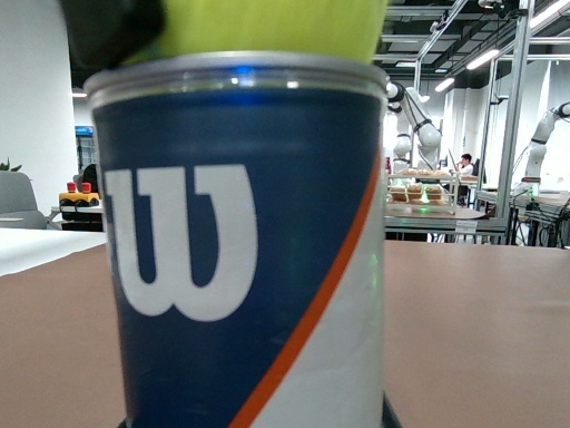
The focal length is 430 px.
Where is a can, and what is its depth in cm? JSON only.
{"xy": [241, 157], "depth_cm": 7.8}
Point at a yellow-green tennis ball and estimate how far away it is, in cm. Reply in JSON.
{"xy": [322, 19], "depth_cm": 8.0}
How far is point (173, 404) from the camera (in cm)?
9.1
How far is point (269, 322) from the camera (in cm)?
8.6
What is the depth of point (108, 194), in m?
0.089
